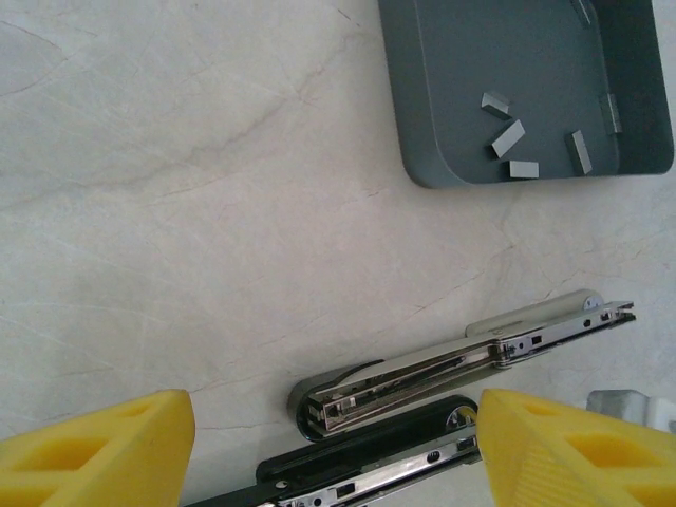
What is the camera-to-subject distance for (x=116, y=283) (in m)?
0.190

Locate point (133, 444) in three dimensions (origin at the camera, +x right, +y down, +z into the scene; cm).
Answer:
(-3.3, 3.1, 6.7)

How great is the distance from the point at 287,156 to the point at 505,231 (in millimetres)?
177

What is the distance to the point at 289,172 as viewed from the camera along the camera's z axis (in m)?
0.234

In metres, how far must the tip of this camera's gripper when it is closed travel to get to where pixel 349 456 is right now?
0.150

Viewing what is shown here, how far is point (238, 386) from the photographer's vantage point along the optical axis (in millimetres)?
212

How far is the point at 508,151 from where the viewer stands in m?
0.314

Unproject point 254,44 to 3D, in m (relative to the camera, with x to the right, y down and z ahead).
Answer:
(-0.043, -0.117, 0.230)

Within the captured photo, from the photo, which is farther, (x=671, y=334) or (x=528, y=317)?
(x=671, y=334)

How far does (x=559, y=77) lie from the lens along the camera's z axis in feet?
1.156

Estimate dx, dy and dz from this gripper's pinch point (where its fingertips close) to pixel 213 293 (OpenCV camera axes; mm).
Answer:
(-61, -16, 117)

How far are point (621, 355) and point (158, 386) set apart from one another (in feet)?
1.254

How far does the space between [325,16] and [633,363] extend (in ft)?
1.283

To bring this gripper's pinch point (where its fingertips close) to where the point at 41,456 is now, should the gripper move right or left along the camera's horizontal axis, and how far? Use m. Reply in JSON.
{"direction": "left", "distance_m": 0.048}

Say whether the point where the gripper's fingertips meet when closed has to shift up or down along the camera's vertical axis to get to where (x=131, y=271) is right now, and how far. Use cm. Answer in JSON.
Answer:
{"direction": "up", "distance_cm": 2.7}

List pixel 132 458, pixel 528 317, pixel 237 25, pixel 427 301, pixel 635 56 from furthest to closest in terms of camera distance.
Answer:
pixel 635 56 > pixel 528 317 > pixel 427 301 > pixel 237 25 > pixel 132 458

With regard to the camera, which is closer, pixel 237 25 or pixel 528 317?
pixel 237 25

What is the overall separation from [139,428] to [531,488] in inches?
2.68

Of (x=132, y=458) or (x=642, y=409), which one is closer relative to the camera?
(x=132, y=458)

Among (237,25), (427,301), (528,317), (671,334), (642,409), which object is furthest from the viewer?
(671,334)

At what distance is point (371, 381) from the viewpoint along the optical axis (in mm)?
222

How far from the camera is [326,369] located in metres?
0.235

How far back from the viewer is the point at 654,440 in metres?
0.066

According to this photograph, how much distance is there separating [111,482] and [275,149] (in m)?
0.194

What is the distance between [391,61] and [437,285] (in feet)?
0.489

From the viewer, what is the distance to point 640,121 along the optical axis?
36.8 cm

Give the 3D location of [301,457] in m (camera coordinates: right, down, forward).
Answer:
(-0.016, 0.107, 0.217)
